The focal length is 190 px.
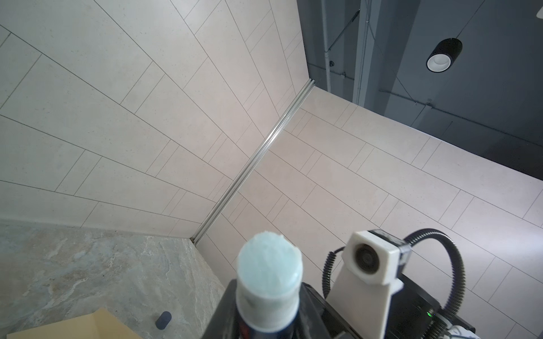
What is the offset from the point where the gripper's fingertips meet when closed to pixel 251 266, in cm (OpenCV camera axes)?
(-0.3, -2.2, -2.7)

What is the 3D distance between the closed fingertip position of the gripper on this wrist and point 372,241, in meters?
0.105

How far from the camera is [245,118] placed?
0.792 metres

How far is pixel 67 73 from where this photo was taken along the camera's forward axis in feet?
1.268

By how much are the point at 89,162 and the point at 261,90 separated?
0.601m

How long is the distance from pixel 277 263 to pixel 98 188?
660mm

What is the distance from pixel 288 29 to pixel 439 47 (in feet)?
5.144

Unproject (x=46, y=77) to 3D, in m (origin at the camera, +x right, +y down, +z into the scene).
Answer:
(-0.420, -0.189, 0.370)

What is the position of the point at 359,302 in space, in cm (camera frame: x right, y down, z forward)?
(8.2, 9.6, 15.9)

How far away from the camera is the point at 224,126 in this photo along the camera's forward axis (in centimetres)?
73.7

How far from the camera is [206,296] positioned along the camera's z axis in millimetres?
648

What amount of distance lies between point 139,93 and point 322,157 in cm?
70.0

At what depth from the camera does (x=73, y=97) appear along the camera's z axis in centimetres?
41.0

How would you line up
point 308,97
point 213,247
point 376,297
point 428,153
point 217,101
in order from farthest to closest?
point 308,97
point 213,247
point 428,153
point 217,101
point 376,297

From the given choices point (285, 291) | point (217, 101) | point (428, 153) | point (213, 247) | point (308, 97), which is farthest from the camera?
point (308, 97)

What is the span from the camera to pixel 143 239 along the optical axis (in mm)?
660

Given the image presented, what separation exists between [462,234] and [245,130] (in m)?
0.835

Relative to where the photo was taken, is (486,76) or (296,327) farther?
(486,76)

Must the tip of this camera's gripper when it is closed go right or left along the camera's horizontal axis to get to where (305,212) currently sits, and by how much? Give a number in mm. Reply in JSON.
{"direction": "right", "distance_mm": 183}

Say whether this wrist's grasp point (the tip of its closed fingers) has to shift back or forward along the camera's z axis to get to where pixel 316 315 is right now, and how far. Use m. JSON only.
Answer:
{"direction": "back", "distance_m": 0.022}

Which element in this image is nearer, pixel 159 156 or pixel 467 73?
pixel 159 156

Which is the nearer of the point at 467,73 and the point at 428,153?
the point at 428,153

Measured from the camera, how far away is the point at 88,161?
0.485 meters

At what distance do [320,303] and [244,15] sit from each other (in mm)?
705

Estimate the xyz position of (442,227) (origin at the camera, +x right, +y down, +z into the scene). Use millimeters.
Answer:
(604, 148, 635)

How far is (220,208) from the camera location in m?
0.941

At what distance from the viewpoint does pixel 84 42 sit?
383 mm
